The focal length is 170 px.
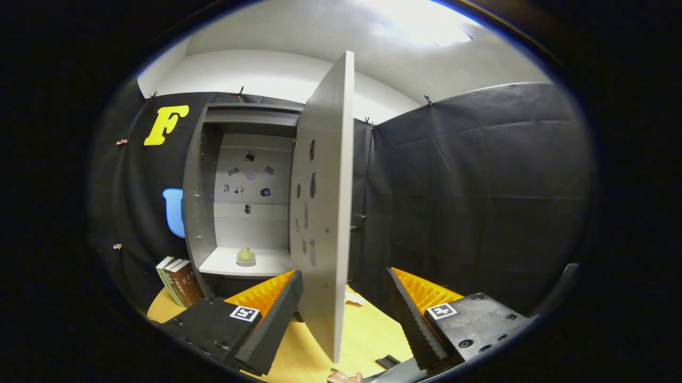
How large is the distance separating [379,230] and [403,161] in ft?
1.978

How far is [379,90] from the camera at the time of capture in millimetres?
1654

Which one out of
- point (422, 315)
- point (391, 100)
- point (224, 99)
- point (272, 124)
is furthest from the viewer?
point (391, 100)

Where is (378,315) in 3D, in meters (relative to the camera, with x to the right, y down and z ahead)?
(0.147, 0.614, 0.615)

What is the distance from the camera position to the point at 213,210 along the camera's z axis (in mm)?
631

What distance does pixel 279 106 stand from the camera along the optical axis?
1.604ft

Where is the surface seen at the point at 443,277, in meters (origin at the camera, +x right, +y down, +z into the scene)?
(0.547, 0.507, 0.771)

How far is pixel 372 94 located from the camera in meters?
1.595

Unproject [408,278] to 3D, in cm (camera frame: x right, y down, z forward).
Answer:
(5.0, 7.3, 11.8)

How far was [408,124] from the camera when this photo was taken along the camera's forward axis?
1079mm

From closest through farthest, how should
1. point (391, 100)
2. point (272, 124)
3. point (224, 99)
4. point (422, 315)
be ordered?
point (422, 315) < point (272, 124) < point (224, 99) < point (391, 100)

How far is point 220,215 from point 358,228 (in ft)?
3.298

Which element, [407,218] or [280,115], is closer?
[280,115]

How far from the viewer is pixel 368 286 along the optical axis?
124.3 centimetres

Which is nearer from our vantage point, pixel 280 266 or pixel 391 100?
pixel 280 266

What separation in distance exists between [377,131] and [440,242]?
1.139 metres

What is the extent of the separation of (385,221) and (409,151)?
23.59 inches

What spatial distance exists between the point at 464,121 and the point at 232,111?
3.543ft

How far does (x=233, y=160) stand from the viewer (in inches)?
26.55

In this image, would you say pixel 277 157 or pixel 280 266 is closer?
pixel 280 266

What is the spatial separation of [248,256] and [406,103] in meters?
2.428

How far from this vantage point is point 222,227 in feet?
2.141

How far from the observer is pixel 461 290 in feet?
2.134
